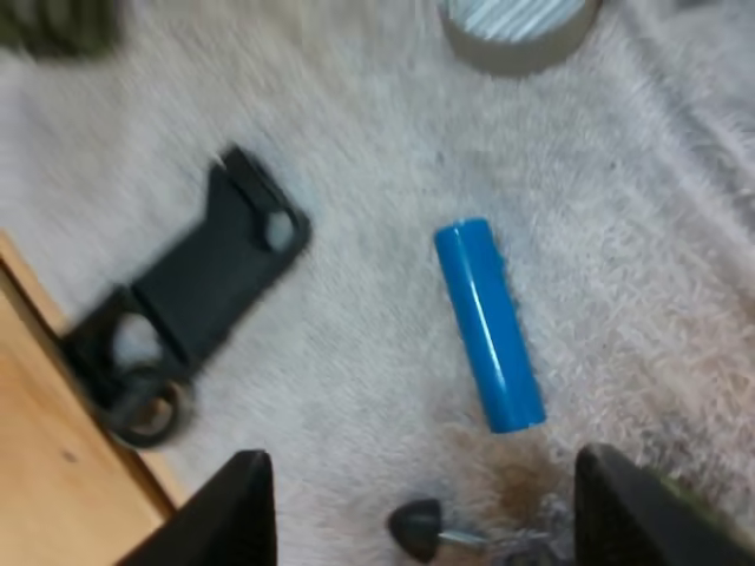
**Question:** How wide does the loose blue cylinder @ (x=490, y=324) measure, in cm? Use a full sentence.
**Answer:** The loose blue cylinder @ (x=490, y=324) is approximately 1.7 cm in width.

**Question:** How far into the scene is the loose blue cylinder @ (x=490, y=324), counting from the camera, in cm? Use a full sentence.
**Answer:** The loose blue cylinder @ (x=490, y=324) has a depth from the camera of 21.4 cm.

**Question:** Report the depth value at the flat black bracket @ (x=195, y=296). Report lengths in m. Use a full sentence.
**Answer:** The flat black bracket @ (x=195, y=296) lies at roughly 0.238 m from the camera.

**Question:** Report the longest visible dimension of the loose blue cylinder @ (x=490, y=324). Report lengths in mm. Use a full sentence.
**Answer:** Judging from the image, the loose blue cylinder @ (x=490, y=324) is about 64 mm long.

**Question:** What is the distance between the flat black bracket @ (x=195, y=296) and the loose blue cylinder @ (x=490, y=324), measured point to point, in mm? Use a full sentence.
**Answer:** In the real scene, the flat black bracket @ (x=195, y=296) and the loose blue cylinder @ (x=490, y=324) are separated by 97 mm, point to point.

